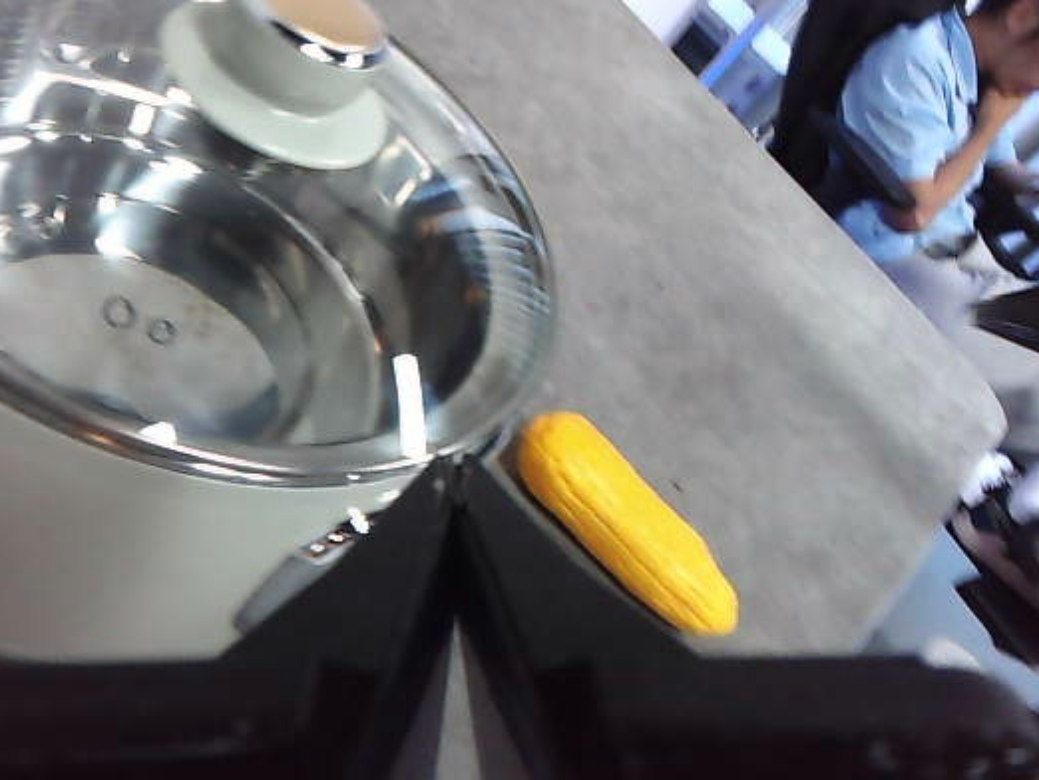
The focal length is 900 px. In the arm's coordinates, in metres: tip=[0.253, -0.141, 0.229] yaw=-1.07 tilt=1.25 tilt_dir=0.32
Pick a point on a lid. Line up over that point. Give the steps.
Lid: pixel (158, 182)
Going straight down, the gripper lands: below the image
Gap right in the image: about -0.059 m
Gap up in the image: about 0.233 m
Image right, in the arm's axes = (cos(yaw), sin(yaw)) = (cos(-1.07), sin(-1.07)) = (0.480, -0.877)
Image up, in the arm's axes = (-sin(yaw), cos(yaw)) = (0.877, 0.480)
Move = gap right * image right + gap up * image up = -0.059 * (0.480, -0.877) + 0.233 * (0.877, 0.480) = (0.176, 0.164) m
Goal = tip + move = (0.253, -0.141) + (0.176, 0.164) = (0.429, 0.023) m
Length of the move = sqrt(0.176^2 + 0.164^2) = 0.241 m
Lined up to begin with (within 0.02 m)? 0.241 >= 0.02, so no
